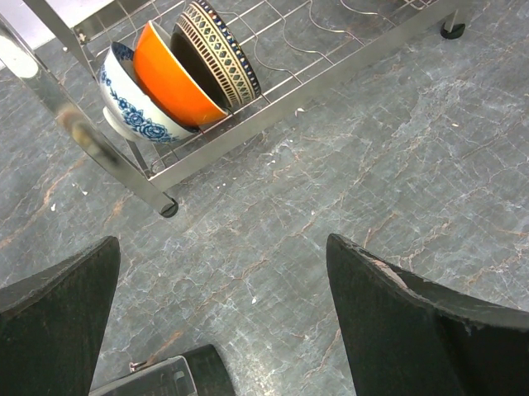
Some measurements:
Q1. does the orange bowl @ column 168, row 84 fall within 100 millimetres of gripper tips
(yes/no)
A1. no

